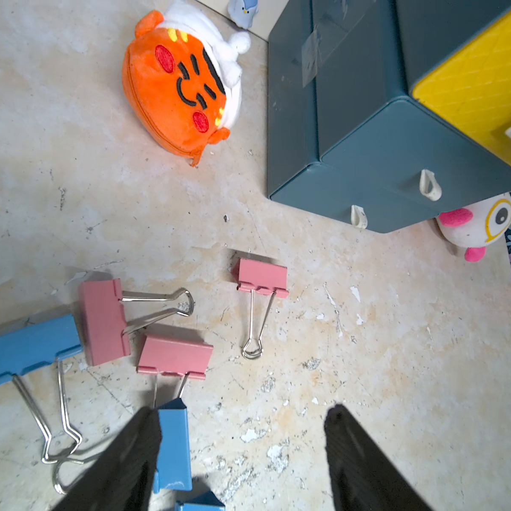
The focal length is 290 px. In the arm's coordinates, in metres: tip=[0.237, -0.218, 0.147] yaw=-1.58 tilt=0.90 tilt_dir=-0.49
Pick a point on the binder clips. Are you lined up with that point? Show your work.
Binder clips: at (174, 356)
Spot straight below the gripper: (154, 382)
Offset right in the picture ≈ 0.010 m
Offset up in the picture ≈ 0.017 m
Picture right, in the arm's axes = (cos(yaw), sin(yaw)) = (cos(-1.58), sin(-1.58)) = (-0.009, -1.000)
Picture up, in the arm's axes = (-sin(yaw), cos(yaw)) = (1.000, -0.009)
Move = offset right × picture right + offset up × picture up = 0.010 × (-0.009, -1.000) + 0.017 × (1.000, -0.009) = (0.017, -0.010) m
Target = tip + move = (0.237, -0.218) + (0.017, -0.010) = (0.254, -0.228) m
Length of the move = √(0.017² + (-0.010)²) = 0.01972 m
Lined up (within 0.02 m)? 0.01972 < 0.02, so yes
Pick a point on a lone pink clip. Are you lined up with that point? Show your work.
Lone pink clip: at (261, 275)
Spot straight below the gripper: (154, 382)
Offset right in the picture ≈ 0.080 m
Offset up in the picture ≈ 0.081 m
Picture right, in the arm's axes = (cos(yaw), sin(yaw)) = (cos(-1.58), sin(-1.58)) = (-0.009, -1.000)
Picture up, in the arm's axes = (-sin(yaw), cos(yaw)) = (1.000, -0.009)
Move = offset right × picture right + offset up × picture up = 0.080 × (-0.009, -1.000) + 0.081 × (1.000, -0.009) = (0.080, -0.081) m
Target = tip + move = (0.237, -0.218) + (0.080, -0.081) = (0.317, -0.299) m
Length of the move = √(0.080² + (-0.081)²) = 0.114 m
Lined up (within 0.02 m)? 0.114 ≥ 0.02, so no
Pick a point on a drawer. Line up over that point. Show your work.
Drawer: at (361, 133)
Spot straight below the gripper: (154, 382)
Offset right in the picture ≈ 0.101 m
Offset up in the picture ≈ 0.158 m
Picture right, in the arm's axes = (cos(yaw), sin(yaw)) = (cos(-1.58), sin(-1.58)) = (-0.009, -1.000)
Picture up, in the arm's axes = (-sin(yaw), cos(yaw)) = (1.000, -0.009)
Move = offset right × picture right + offset up × picture up = 0.101 × (-0.009, -1.000) + 0.158 × (1.000, -0.009) = (0.157, -0.102) m
Target = tip + move = (0.237, -0.218) + (0.157, -0.102) = (0.394, -0.320) m
Length of the move = √(0.157² + (-0.102)²) = 0.187 m
Lined up already (within 0.02 m)? 0.187 ≥ 0.02, so no
